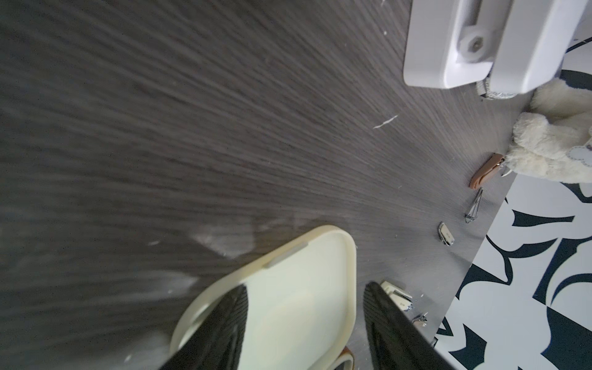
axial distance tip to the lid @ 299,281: 0.7 inches.
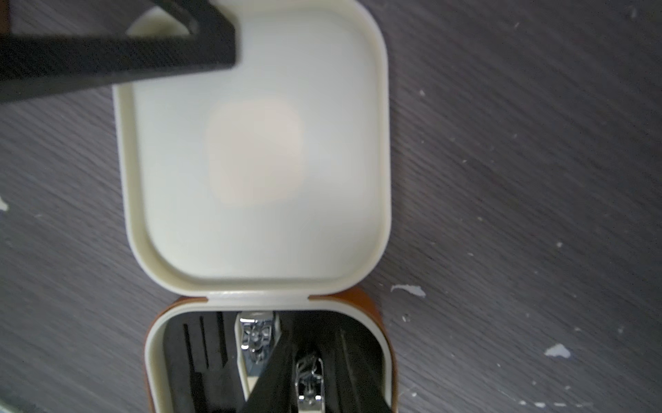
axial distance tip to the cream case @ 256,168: 1.0 inches.
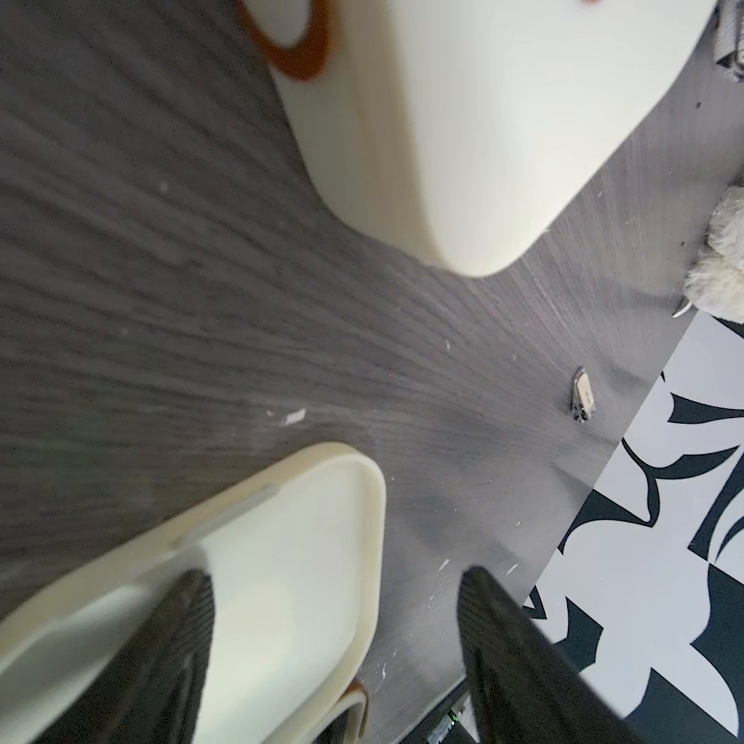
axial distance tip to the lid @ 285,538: 0.6 inches.
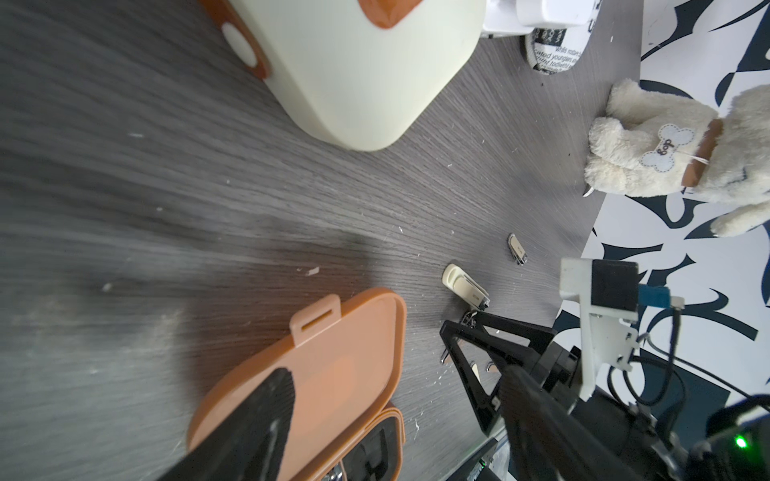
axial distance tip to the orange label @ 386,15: 2.1 inches.
